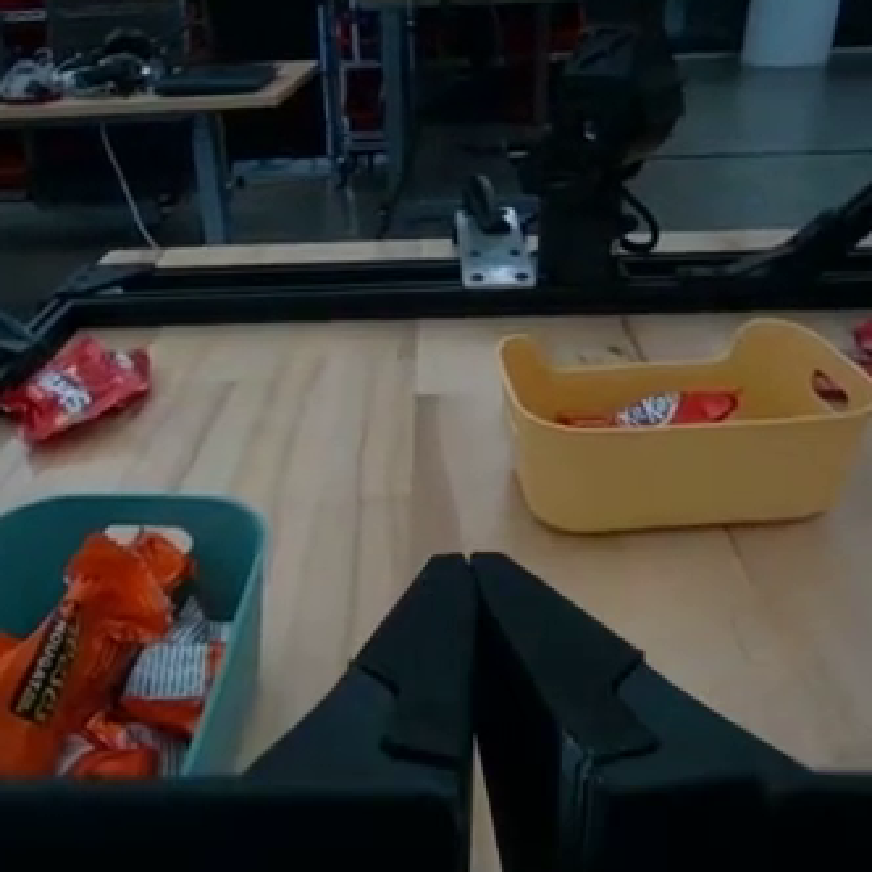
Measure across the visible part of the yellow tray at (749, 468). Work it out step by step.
Physical size ~ 14.2 cm
Edges: (514, 438), (870, 412)
Size in the image = sqrt((870 - 514)**2 + (438 - 412)**2) = 357 px
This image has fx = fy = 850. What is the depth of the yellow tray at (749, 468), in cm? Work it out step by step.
Distance from the camera = focal length * physical size / size in the image = 850 * 14.2 / 357 = 33.8 cm
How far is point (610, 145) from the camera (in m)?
0.53
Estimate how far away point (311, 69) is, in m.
2.50
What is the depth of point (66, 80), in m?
2.21
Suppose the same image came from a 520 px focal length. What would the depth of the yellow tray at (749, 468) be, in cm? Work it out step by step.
Distance from the camera = focal length * physical size / size in the image = 520 * 14.2 / 357 = 20.7 cm
